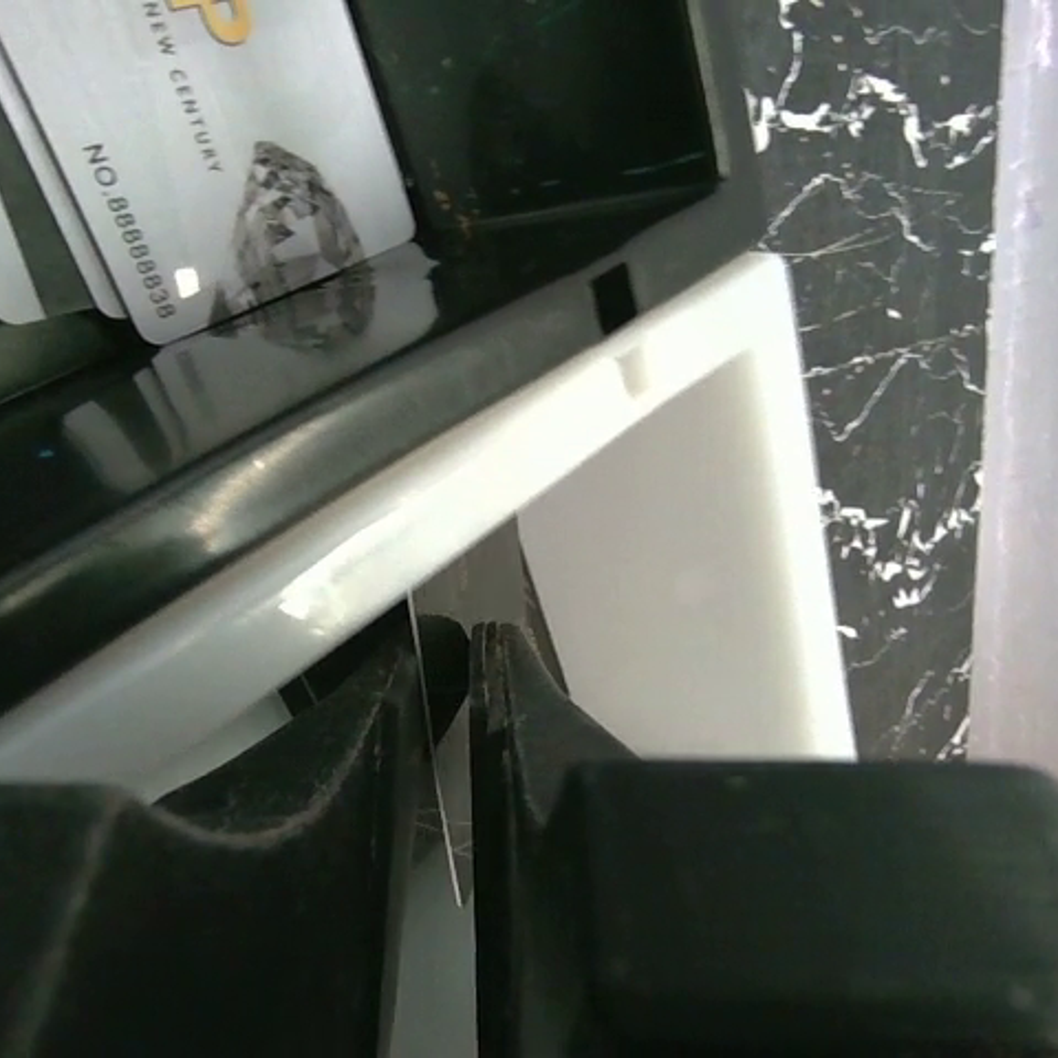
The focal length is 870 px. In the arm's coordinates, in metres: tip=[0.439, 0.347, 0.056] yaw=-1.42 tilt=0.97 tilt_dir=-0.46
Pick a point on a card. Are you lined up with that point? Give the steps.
Card: pixel (217, 137)
Where the gripper would land if lowered vertically: (342, 603)
Gap right in the image ≈ -0.032 m
Gap up in the image ≈ 0.078 m
Image right, in the arm's axes = (cos(yaw), sin(yaw)) = (cos(-1.42), sin(-1.42)) = (0.150, -0.989)
Image up, in the arm's axes = (-sin(yaw), cos(yaw)) = (0.989, 0.150)
Move = gap right × image right + gap up × image up = -0.032 × (0.150, -0.989) + 0.078 × (0.989, 0.150) = (0.072, 0.043) m
New position = tip + move = (0.439, 0.347) + (0.072, 0.043) = (0.511, 0.390) m
Distance to move = √(0.072² + 0.043²) = 0.084 m
Lined up (within 0.02 m)? 0.084 ≥ 0.02, so no
